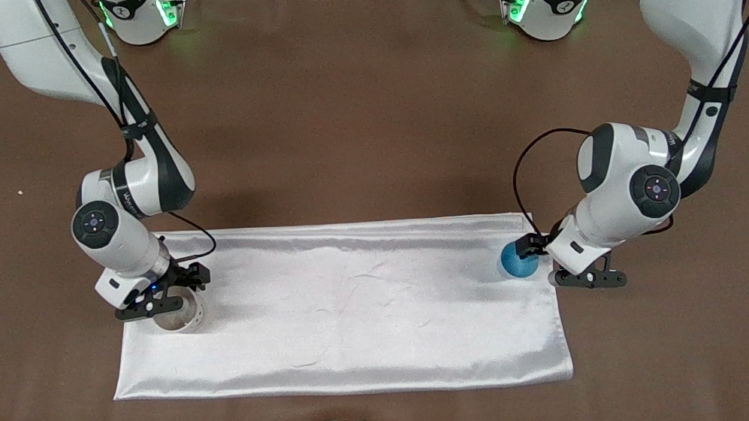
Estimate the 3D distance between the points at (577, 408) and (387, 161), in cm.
63.3
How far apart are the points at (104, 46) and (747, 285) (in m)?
1.59
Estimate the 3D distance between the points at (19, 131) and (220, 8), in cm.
58.1
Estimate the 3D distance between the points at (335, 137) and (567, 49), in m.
0.62
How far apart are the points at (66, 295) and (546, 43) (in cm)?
127.3
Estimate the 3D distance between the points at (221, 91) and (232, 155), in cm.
18.0
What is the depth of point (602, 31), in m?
1.26
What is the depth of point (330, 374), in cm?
98.1
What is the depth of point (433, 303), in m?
1.03
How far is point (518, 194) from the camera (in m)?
1.11
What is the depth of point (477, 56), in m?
1.24
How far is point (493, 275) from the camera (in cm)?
104.2
